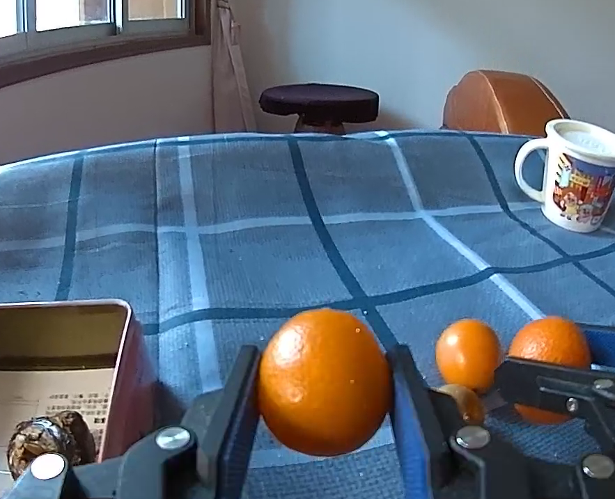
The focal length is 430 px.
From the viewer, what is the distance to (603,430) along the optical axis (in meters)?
0.094

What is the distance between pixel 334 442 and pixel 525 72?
2571 millimetres

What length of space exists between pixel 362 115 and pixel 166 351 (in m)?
1.915

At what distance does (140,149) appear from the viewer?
0.369 metres

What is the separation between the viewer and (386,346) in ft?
0.785

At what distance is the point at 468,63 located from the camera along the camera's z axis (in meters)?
2.142

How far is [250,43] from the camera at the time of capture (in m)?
2.368

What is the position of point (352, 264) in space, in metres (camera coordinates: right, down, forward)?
(0.033, 0.011, 0.314)

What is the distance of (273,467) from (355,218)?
0.786ft

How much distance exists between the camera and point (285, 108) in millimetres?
1971

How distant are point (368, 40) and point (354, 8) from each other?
0.210m

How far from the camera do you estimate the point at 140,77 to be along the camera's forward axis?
1.635 meters

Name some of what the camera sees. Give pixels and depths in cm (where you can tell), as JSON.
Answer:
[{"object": "open metal tin", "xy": [8, 323], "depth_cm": 18.7}, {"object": "small brown fruit", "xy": [464, 401]}, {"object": "stool", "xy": [318, 104], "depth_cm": 193.1}]

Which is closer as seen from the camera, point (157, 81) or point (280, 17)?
point (157, 81)

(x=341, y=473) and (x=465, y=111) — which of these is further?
(x=465, y=111)

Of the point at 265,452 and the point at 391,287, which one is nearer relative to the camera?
the point at 265,452

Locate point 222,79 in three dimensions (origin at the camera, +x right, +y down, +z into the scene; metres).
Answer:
(-0.484, -0.955, 2.235)

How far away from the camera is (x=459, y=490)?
6.6 cm
